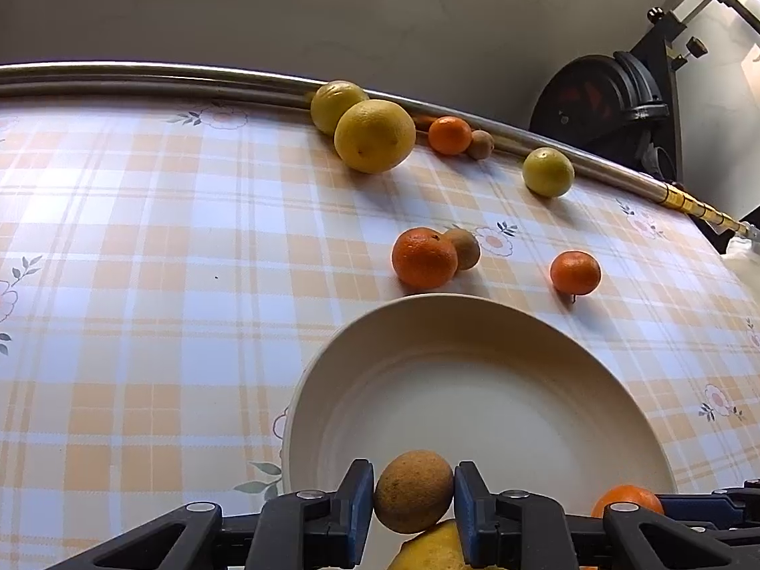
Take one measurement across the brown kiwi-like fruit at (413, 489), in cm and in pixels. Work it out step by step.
True size ≈ 2.5 cm
Opposite edges: (413, 450), (413, 532)
Size in pixels = 532 - 450 = 82 px
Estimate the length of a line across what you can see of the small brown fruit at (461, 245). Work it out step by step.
True size ≈ 2.6 cm
Opposite edges: (455, 228), (471, 267)
Size in pixels = √((471 - 455)² + (267 - 228)²) = 42 px
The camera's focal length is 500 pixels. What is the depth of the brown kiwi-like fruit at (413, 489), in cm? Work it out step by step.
Distance = focal length · true size / size in pixels = 500 · 2.5 / 82 = 15.2 cm
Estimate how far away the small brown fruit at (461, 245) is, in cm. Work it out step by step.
Distance = focal length · true size / size in pixels = 500 · 2.6 / 42 = 31.0 cm
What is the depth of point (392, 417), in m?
0.227
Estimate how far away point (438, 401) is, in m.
0.242
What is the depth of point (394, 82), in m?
1.340
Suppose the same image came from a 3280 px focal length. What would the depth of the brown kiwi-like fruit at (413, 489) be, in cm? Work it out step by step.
Distance = focal length · true size / size in pixels = 3280 · 2.5 / 82 = 100.0 cm
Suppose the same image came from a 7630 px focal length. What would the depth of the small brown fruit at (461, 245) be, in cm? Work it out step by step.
Distance = focal length · true size / size in pixels = 7630 · 2.6 / 42 = 472.3 cm
